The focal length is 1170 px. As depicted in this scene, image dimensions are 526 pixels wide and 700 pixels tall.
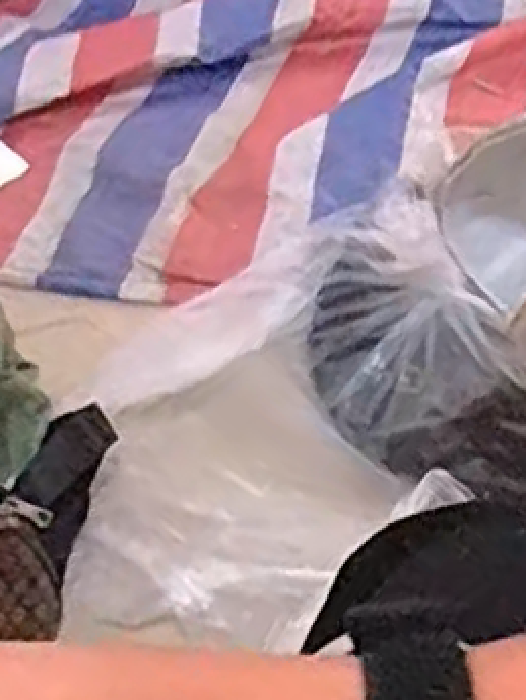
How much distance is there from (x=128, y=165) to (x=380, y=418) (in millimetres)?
423

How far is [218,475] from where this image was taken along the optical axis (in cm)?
90.6

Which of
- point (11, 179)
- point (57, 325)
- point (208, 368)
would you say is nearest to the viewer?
point (208, 368)

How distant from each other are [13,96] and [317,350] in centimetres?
47.0

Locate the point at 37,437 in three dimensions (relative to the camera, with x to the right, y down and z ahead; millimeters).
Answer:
(-169, 65, 887)

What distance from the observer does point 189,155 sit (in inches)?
44.88

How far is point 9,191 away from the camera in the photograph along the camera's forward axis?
3.767ft

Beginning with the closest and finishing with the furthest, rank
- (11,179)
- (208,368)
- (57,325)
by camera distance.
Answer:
(208,368)
(57,325)
(11,179)

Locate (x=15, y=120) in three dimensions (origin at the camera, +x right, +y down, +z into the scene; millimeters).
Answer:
(-249, -231, 1175)

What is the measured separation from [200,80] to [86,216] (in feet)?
0.649

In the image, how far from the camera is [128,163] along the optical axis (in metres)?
1.129

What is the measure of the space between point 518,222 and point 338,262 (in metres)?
0.578

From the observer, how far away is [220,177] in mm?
1105

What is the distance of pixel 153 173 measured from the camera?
1130mm

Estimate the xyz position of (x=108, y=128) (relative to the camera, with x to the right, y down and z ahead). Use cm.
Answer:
(-15.3, -22.1, 116.1)

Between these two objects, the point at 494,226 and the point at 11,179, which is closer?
the point at 494,226

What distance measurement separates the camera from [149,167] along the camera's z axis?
1.133m

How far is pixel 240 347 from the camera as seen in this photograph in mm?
902

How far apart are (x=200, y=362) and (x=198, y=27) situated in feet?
1.471

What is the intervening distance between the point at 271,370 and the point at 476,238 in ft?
1.651

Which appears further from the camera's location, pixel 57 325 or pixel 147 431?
pixel 57 325

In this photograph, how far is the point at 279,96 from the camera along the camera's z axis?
1.178 meters

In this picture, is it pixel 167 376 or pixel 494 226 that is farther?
pixel 167 376
